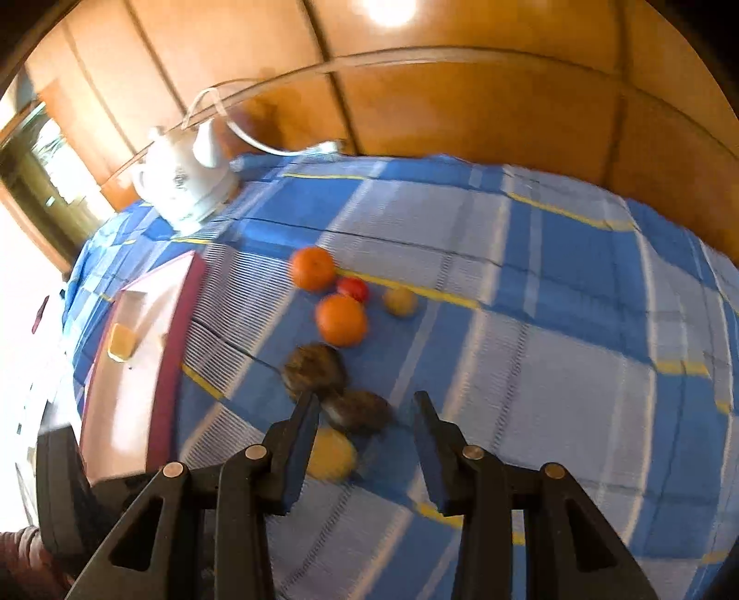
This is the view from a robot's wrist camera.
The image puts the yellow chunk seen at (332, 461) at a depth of sixteen centimetres.
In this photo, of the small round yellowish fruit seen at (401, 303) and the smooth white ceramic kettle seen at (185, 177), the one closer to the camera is the small round yellowish fruit.
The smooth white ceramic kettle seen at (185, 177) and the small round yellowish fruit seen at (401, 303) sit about thirty-seven centimetres from each other.
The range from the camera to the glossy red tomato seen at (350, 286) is twenty-three centimetres.
